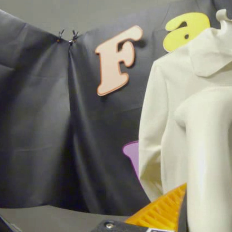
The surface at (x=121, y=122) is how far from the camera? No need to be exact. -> about 750 millimetres
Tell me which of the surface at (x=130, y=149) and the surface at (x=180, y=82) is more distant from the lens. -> the surface at (x=130, y=149)
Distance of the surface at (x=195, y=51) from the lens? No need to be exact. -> about 285 millimetres
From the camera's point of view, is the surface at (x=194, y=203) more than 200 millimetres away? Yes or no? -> no
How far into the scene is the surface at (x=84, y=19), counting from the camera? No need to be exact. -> about 2017 millimetres
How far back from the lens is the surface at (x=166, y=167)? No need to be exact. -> about 249 millimetres
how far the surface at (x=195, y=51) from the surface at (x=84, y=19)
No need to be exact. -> about 2193 millimetres
